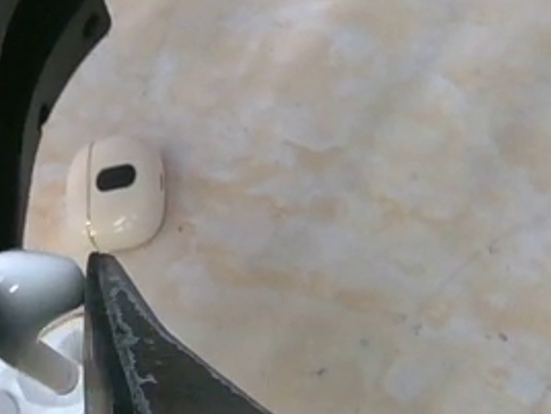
what is distance of pixel (270, 50) to the camera
No need to be exact.
Answer: Looks like 42 cm.
which is nearer, pixel (87, 301) or pixel (393, 153)
Answer: Pixel (87, 301), by the look of it.
Compute the depth of pixel (216, 9) in camera coordinates. No need to be exact.
Answer: About 44 cm from the camera.
Distance of pixel (225, 60) from the lens? No need to be exact.
Answer: Its depth is about 43 cm.
